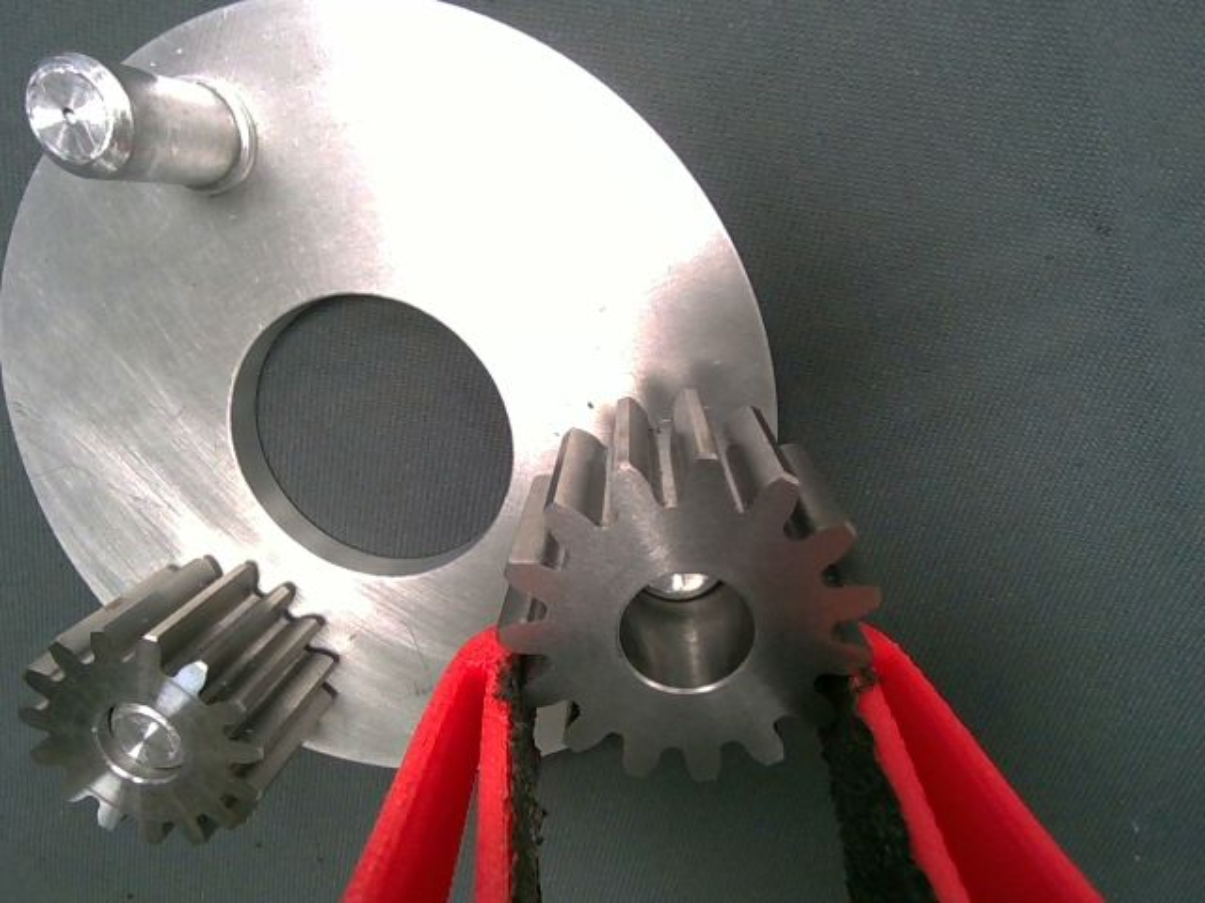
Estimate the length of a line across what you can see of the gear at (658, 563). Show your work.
True size ≈ 4.8 cm
Endpoints: (575, 431), (781, 757)
Apparent size = √((781 − 575)² + (757 − 431)²) = 386 px
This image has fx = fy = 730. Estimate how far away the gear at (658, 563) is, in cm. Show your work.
Depth = focal length × true size / apparent size = 730 × 4.8 / 386 = 9.1 cm
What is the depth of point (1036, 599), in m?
0.127
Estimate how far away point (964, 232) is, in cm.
10.9
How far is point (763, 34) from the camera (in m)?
0.104
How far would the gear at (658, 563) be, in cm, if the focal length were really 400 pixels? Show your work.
Depth = focal length × true size / apparent size = 400 × 4.8 / 386 = 5.0 cm
